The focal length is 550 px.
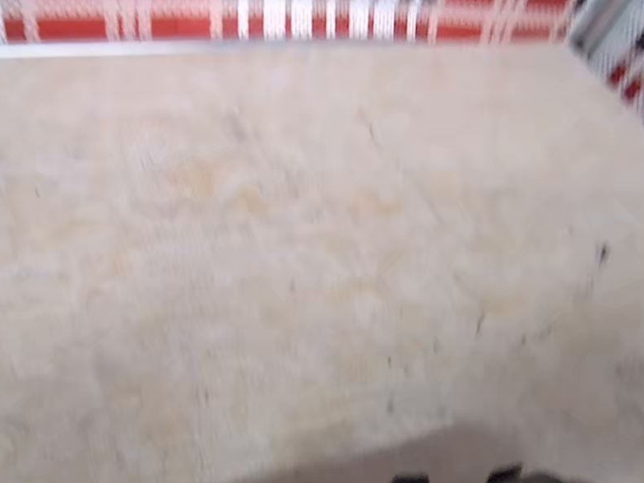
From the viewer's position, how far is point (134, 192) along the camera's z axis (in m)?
0.423

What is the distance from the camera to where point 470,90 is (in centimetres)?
66.6

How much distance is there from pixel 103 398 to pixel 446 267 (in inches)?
11.50

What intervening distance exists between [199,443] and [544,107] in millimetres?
544

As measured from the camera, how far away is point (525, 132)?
2.108 feet

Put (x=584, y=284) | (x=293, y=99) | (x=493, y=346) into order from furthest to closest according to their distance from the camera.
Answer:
(x=293, y=99) > (x=584, y=284) > (x=493, y=346)

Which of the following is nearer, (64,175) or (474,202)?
(64,175)

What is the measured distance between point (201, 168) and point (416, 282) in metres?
0.196

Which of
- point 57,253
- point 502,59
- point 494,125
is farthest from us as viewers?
point 502,59

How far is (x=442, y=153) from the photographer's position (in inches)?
22.70

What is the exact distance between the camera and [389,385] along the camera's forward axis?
390mm

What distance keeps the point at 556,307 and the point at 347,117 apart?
9.67 inches

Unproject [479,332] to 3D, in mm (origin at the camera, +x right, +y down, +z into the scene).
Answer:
(117, 66, 447)

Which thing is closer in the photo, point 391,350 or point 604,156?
point 391,350

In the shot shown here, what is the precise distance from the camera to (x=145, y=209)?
0.417m

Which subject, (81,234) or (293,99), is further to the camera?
(293,99)

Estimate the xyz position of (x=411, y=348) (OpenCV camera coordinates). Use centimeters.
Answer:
(6.2, 7.4, 41.7)

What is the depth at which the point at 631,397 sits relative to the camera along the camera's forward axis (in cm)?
45.4

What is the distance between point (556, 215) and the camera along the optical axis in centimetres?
56.7

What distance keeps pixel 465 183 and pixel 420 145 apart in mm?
56

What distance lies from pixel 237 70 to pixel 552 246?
33.2cm

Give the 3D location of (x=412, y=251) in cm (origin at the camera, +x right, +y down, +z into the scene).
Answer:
(7.1, 0.9, 47.9)

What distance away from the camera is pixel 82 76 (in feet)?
1.596
